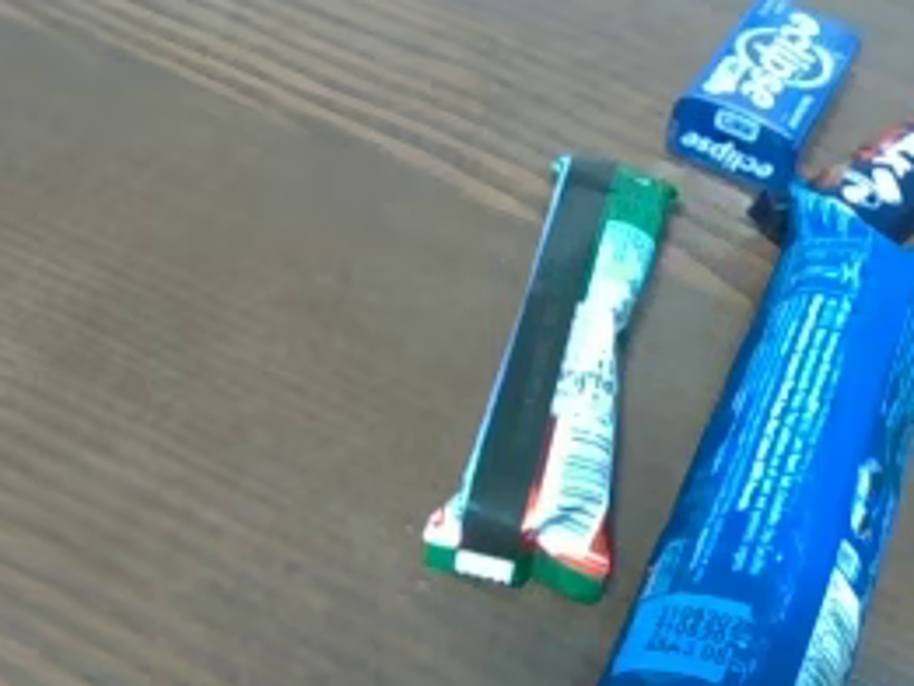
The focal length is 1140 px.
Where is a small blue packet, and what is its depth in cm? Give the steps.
Pixel: (751, 106)
Edge pixels: (713, 64), (819, 119)
Apparent size = sqrt((819 - 713)**2 + (119 - 64)**2) = 119 px
Actual size ~ 3.6 cm
Depth = focal length * actual size / apparent size = 1140 * 3.6 / 119 = 34.5 cm
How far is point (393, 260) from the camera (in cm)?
29.8
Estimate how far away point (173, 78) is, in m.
0.33
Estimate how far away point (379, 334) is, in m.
0.28
